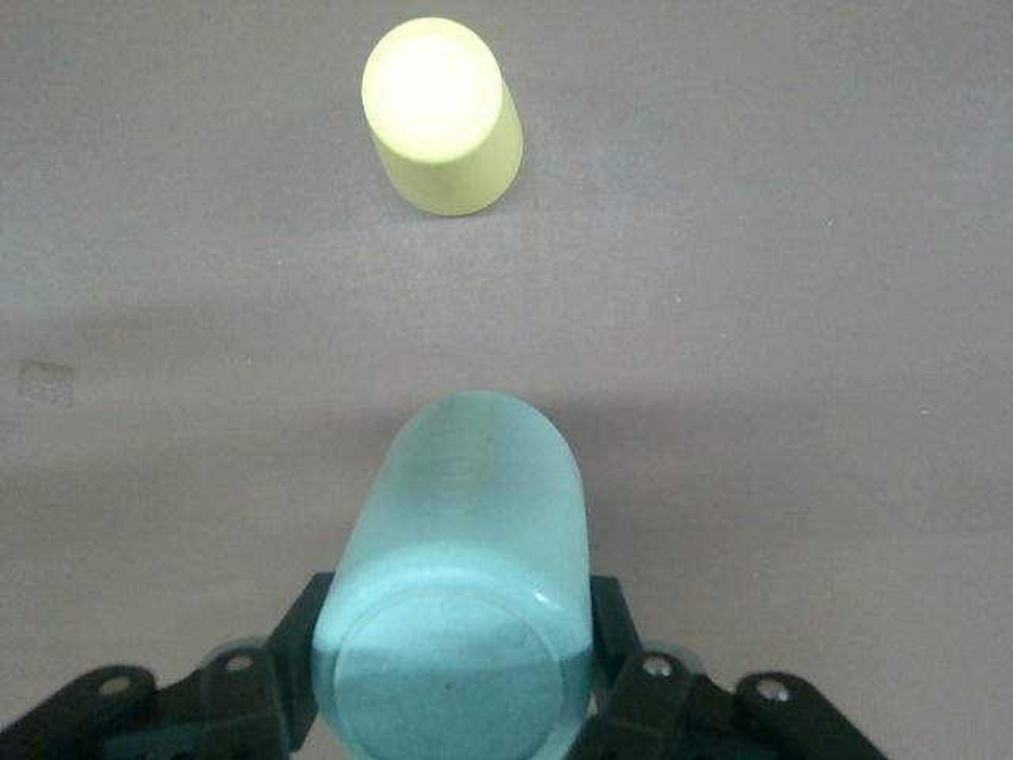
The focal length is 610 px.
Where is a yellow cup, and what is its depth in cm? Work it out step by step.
Position in the image: (437, 103)
Endpoints: (373, 139), (508, 94)
Apparent span = sqrt((508 - 373)^2 + (139 - 94)^2) = 142 px
Actual span: about 5.8 cm
Depth = focal length * actual span / apparent span = 610 * 5.8 / 142 = 24.9 cm
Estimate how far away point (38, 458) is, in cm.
34.4
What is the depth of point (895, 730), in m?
0.361
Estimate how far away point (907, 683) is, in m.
0.357
